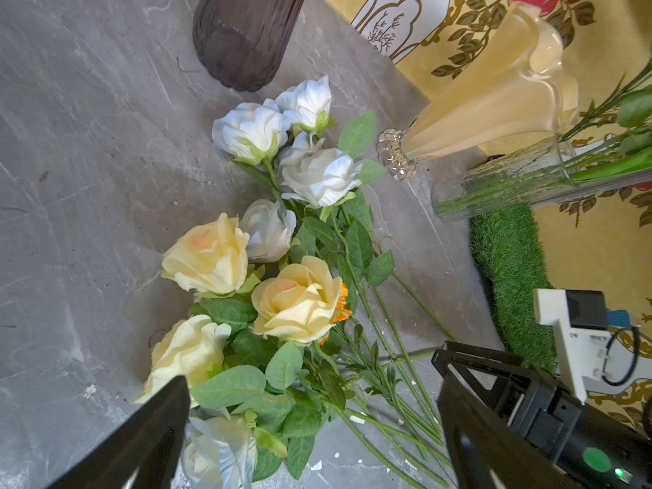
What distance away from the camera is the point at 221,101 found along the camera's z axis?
1.045 feet

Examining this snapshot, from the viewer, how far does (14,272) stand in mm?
194

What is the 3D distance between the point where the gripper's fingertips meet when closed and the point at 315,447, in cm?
27.0

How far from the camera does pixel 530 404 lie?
22.6cm

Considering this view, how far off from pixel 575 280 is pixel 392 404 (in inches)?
27.32

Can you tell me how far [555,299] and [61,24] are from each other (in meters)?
0.52

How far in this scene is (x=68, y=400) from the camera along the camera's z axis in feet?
0.66

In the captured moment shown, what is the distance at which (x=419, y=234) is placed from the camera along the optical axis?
495 mm

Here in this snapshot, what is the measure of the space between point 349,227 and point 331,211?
40 millimetres

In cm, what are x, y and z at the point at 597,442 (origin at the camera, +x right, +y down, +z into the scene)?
(20.6, 14.2, 22.5)

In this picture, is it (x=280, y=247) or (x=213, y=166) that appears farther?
(x=213, y=166)

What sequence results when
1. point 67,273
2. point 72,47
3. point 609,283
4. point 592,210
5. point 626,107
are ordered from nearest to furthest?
1. point 67,273
2. point 72,47
3. point 626,107
4. point 609,283
5. point 592,210

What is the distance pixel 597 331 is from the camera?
24.9 cm

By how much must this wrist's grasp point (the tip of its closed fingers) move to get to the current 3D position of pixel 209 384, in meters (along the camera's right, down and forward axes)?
(-0.082, 0.050, 0.104)

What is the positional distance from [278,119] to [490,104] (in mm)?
245

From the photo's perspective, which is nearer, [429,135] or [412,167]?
[429,135]

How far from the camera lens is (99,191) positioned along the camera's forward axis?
0.766ft

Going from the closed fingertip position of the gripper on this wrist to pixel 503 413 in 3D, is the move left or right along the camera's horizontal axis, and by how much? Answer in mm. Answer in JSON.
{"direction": "right", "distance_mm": 152}

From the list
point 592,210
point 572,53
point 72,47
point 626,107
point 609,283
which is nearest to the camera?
point 72,47

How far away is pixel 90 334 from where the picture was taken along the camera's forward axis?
214mm

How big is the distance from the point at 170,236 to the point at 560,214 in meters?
1.00

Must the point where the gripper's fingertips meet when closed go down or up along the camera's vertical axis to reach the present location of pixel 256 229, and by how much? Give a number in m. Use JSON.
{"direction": "up", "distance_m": 0.062}

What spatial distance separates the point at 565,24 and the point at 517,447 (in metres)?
0.68

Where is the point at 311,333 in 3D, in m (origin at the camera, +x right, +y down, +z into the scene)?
(-0.012, 0.067, 0.222)

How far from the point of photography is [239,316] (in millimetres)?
240

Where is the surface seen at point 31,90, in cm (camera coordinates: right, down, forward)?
(-25.4, -12.4, 21.6)
